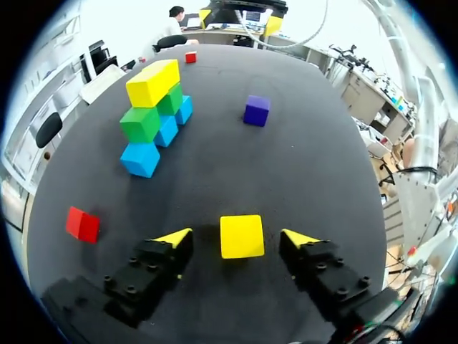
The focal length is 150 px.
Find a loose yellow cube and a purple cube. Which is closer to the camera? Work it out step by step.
Loose yellow cube: at (241, 235), depth ≈ 9.8 cm
Purple cube: at (257, 109), depth ≈ 18.2 cm
Compare the depths: 9.8 < 18.2
Answer: loose yellow cube
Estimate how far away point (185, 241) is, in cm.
9.3
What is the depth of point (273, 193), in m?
0.154
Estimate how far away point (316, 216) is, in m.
0.144
